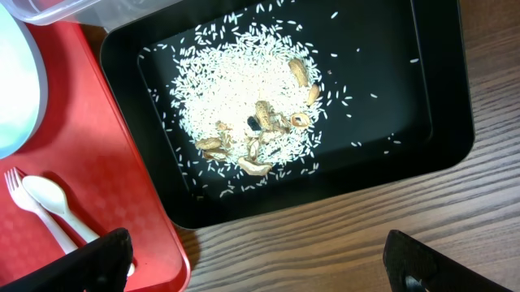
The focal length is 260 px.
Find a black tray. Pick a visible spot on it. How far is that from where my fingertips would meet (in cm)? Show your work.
Where the fingertips would meet: at (256, 242), depth ≈ 9.5 cm
Black tray: at (422, 105), depth ≈ 23.6 cm
Forward = object depth - fingertip depth = 23.6 - 9.5 = 14.1 cm
Right of the fingertips ≈ 14.9 cm
Down from the fingertips ≈ -7.1 cm
Total distance = √(forward² + right² + down²) = √(14.1² + 14.9² + (-7.1)²) = 21.7 cm
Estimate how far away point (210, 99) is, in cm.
25.1
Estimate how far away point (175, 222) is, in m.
0.246
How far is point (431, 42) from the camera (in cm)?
21.2
